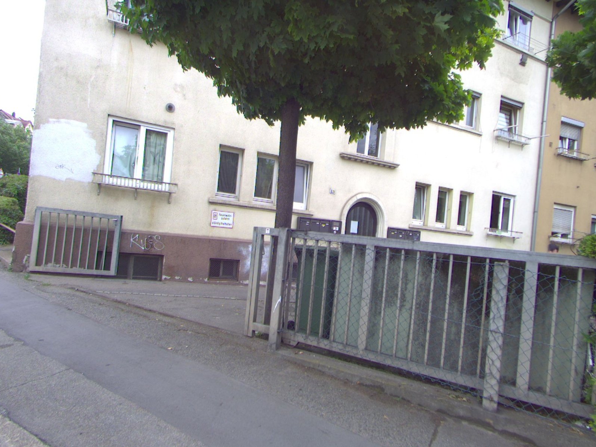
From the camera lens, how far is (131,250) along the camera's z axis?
7233 mm

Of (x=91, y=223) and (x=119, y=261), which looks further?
(x=119, y=261)

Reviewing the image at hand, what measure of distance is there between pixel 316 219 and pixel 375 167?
2.23 m

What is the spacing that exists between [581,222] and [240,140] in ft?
41.5

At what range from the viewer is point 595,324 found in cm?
268

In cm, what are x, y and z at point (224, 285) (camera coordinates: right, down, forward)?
(-157, 129, 791)

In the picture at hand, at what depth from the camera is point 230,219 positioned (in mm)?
8114

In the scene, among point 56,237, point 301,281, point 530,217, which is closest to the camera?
point 301,281

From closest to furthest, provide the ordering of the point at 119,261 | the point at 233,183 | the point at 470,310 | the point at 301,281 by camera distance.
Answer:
1. the point at 470,310
2. the point at 301,281
3. the point at 119,261
4. the point at 233,183

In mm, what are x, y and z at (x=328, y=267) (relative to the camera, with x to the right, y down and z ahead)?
(300, 422, 3619)

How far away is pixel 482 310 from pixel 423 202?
8.01 metres

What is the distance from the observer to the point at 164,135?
25.2 feet

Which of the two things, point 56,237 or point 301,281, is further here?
point 56,237

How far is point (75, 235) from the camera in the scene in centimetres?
684

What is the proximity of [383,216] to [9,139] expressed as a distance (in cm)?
6704

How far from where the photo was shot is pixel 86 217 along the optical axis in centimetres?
692

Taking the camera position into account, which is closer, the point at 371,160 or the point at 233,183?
the point at 233,183

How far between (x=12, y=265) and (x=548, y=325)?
307 inches

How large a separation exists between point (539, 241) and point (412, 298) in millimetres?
11534

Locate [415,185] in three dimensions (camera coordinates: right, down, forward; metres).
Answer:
(3.25, -1.00, 10.14)

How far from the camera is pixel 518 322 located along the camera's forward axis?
9.52 feet

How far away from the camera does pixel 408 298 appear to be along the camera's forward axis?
11.0 feet

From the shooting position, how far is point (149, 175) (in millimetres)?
7596
